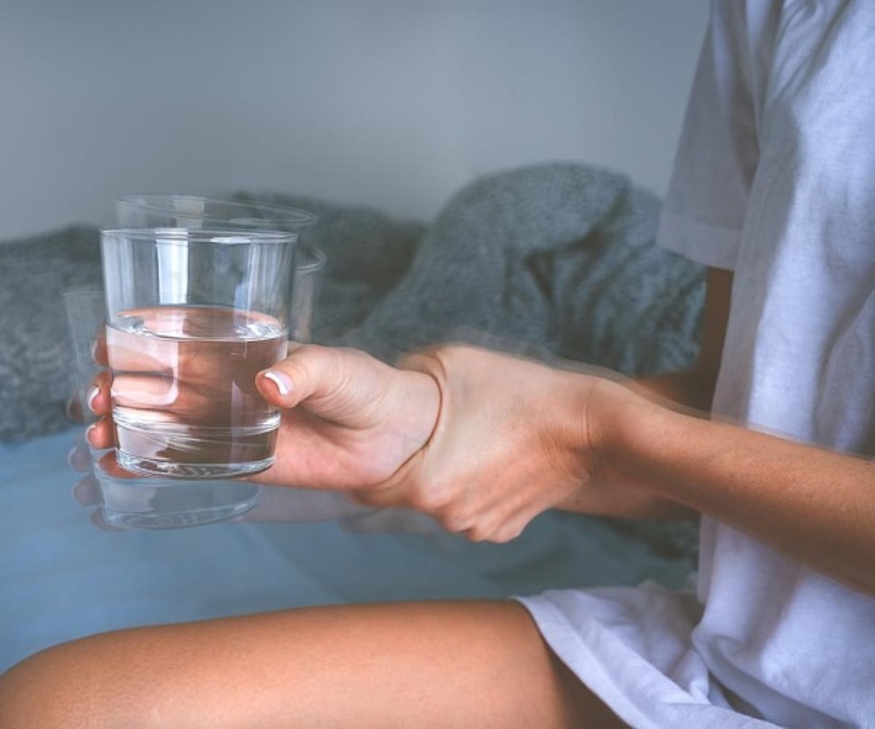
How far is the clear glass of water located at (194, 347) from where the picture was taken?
71.2 cm

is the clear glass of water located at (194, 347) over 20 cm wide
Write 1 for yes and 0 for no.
0

